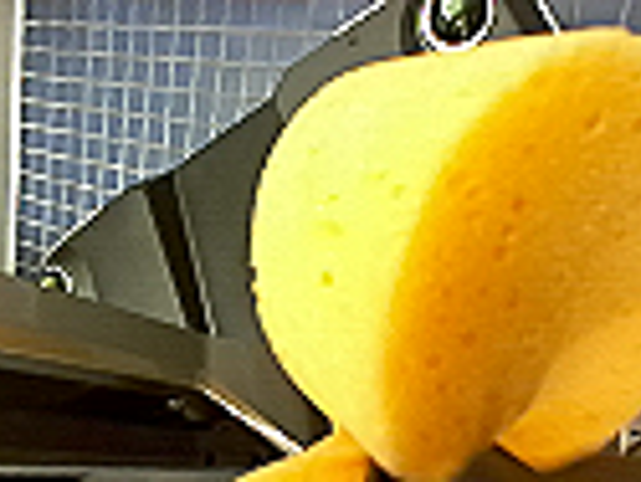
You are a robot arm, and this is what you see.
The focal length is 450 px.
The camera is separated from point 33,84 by 38.9 in.
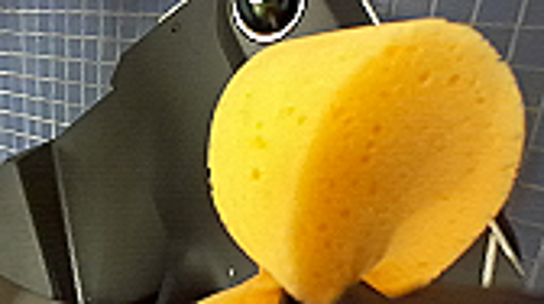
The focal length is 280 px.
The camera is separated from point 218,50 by 9.0 in.
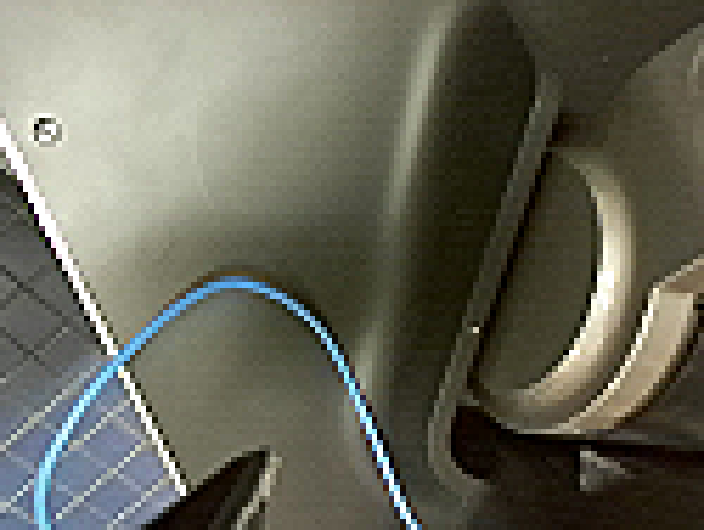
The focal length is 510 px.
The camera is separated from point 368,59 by 8.5 in.
